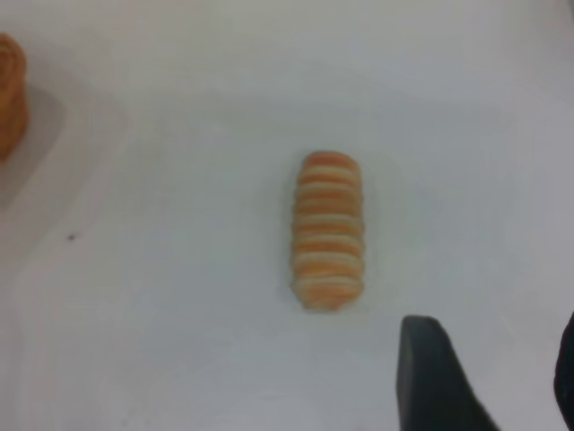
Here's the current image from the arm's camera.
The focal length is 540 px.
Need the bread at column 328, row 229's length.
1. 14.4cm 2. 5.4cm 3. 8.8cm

1.

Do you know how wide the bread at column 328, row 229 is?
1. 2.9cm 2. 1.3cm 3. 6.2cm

3.

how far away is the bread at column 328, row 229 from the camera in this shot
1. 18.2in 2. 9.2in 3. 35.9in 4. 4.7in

1.

